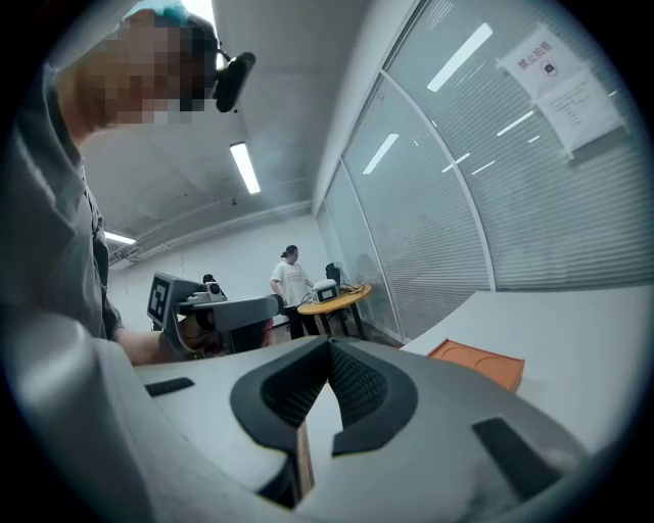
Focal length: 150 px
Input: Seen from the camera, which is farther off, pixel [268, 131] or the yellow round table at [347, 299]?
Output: pixel [268, 131]
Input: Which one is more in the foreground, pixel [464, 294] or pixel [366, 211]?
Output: pixel [464, 294]
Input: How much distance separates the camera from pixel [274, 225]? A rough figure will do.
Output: 13 feet
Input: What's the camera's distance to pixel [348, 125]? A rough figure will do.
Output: 4 feet
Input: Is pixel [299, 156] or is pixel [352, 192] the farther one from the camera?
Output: pixel [299, 156]
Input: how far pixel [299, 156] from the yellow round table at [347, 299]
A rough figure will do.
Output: 10 feet
